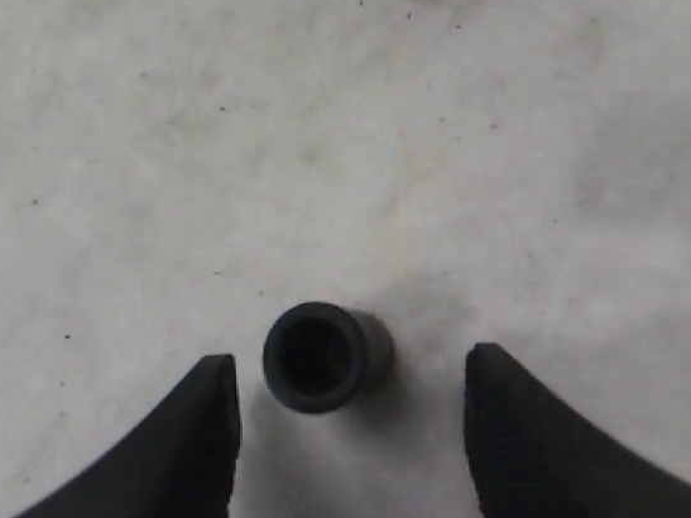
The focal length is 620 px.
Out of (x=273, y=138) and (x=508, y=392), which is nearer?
(x=508, y=392)

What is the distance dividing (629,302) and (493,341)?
2.8 centimetres

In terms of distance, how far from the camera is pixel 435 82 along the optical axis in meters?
0.140

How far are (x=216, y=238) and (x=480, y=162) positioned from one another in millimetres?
63

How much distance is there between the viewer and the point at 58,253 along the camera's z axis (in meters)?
0.152

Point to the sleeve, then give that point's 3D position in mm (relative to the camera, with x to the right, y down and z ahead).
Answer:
(318,356), at (-5, 20, 129)

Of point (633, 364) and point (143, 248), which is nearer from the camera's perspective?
point (633, 364)

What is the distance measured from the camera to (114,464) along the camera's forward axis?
0.088m

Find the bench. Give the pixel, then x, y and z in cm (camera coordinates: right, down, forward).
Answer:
(132, 145), at (-5.3, -2.8, 15.2)

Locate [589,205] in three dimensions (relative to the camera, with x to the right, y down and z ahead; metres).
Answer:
(0.051, -0.011, 0.129)

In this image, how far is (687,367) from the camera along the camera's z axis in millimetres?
121

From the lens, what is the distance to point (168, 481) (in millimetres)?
92

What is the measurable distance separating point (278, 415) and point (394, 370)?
27mm

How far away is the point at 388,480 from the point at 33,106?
0.126 meters

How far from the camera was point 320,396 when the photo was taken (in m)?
0.111

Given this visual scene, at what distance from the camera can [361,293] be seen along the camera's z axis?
0.136m

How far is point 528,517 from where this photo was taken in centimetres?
10.3

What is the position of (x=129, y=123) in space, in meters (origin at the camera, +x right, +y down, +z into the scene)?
(-0.054, -0.034, 0.153)

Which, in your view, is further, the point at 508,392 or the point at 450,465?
the point at 450,465
